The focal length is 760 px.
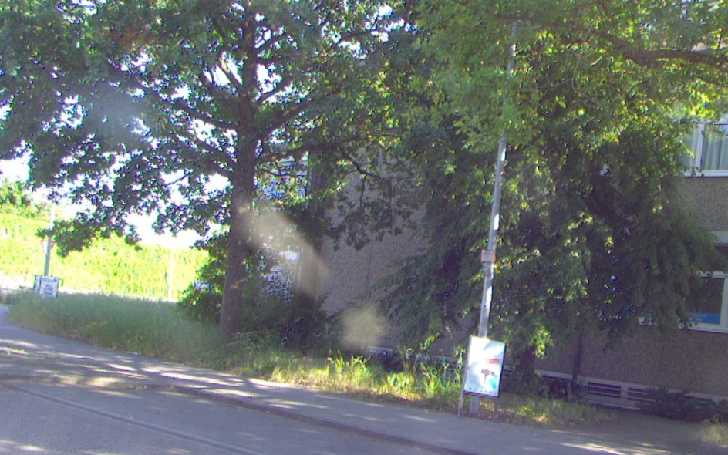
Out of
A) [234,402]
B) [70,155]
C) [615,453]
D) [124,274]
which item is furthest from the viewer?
[124,274]

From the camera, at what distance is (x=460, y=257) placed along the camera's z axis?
14.9 metres

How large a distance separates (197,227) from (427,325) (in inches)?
371

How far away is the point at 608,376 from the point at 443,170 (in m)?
9.58

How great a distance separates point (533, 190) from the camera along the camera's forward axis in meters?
14.2

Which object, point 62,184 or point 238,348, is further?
point 62,184

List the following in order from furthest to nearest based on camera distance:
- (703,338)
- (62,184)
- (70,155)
1. (62,184)
2. (70,155)
3. (703,338)

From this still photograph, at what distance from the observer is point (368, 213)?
25146mm

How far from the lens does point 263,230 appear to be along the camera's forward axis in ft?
76.6

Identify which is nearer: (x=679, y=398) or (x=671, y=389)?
(x=679, y=398)

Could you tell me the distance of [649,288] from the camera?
14.7m

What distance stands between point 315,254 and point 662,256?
14044mm

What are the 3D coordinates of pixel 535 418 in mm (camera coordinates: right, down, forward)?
(2742, 2918, 11712)

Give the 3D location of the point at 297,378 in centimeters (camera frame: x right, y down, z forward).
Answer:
(-121, 266, 1394)

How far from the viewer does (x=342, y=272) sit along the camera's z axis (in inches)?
1000

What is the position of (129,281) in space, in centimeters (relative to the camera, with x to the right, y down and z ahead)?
(-2309, 532, 7901)

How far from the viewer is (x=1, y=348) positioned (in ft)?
48.8

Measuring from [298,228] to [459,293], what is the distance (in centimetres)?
1005

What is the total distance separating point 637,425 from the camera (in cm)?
1381

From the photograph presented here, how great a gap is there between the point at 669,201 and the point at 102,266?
69676 mm

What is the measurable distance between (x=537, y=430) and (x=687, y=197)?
7.42 metres

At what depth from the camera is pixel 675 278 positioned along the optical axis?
569 inches

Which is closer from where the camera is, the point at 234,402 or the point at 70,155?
the point at 234,402
